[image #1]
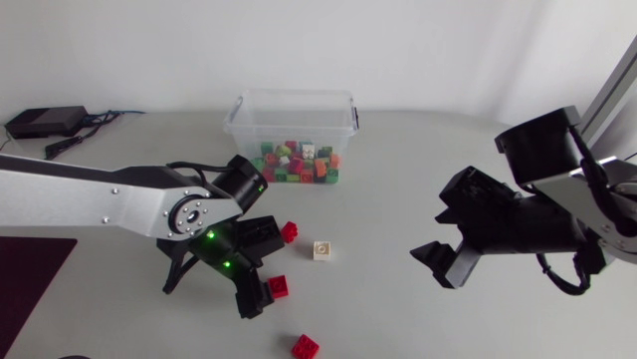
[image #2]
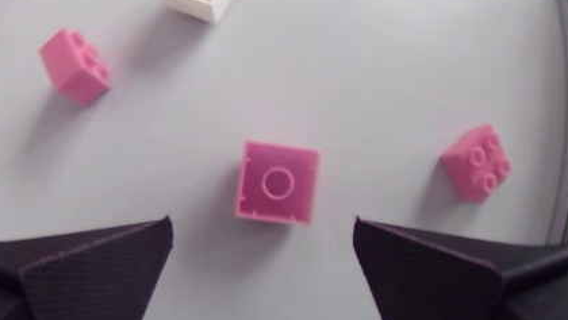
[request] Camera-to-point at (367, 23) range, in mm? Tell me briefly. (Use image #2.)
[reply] It's roughly 159 millimetres from the lens.
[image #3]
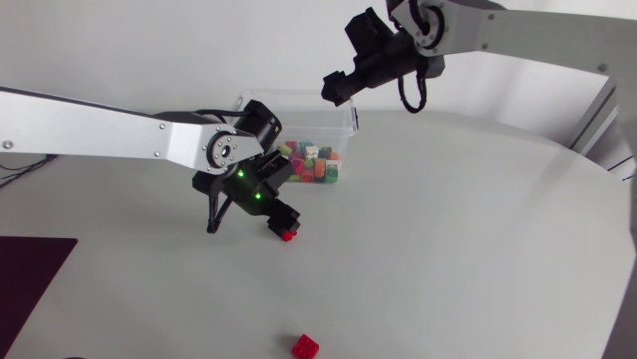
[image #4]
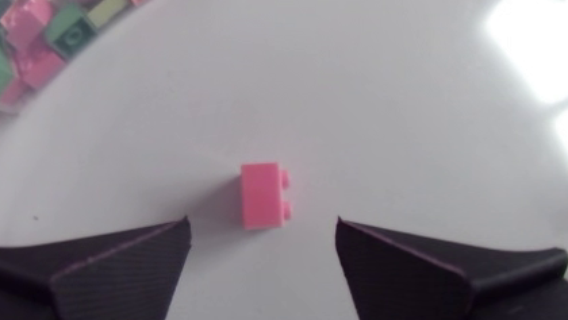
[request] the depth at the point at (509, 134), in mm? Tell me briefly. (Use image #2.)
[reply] 162 millimetres from the camera.
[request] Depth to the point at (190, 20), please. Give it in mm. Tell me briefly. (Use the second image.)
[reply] About 151 millimetres from the camera.
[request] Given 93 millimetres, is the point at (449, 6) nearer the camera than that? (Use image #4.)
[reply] No
